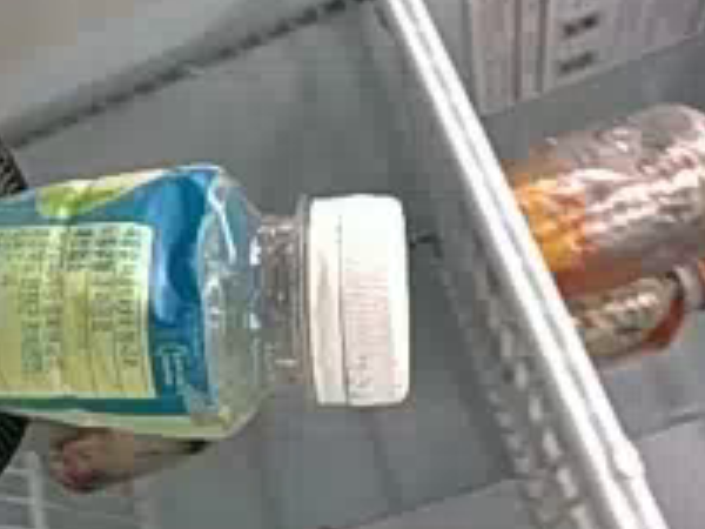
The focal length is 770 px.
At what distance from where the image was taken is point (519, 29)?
0.425 m

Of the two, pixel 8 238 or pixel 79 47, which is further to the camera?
pixel 79 47

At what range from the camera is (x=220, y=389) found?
13.7cm

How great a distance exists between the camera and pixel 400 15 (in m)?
0.299

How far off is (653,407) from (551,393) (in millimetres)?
372

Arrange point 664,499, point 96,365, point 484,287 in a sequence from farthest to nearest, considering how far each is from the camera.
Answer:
point 664,499 → point 484,287 → point 96,365

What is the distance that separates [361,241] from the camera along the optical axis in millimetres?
139

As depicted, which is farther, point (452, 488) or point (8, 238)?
point (452, 488)

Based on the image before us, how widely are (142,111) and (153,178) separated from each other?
253mm

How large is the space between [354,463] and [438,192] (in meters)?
0.243

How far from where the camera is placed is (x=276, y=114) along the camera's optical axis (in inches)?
16.55

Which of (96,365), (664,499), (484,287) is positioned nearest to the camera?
(96,365)

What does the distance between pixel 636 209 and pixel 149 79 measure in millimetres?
225

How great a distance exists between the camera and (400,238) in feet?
0.470

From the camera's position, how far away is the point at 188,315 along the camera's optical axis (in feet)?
0.428

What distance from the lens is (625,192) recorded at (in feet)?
1.029

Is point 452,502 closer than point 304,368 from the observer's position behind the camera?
No

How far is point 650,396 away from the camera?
22.69 inches

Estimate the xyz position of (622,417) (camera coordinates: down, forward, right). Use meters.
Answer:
(0.112, 0.574, 0.193)

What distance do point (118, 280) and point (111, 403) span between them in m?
0.024

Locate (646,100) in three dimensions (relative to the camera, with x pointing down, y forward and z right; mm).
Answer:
(-108, 533, 192)

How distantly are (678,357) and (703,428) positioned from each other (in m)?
0.062

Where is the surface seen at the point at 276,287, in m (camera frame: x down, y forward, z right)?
(0.004, 0.143, -0.015)
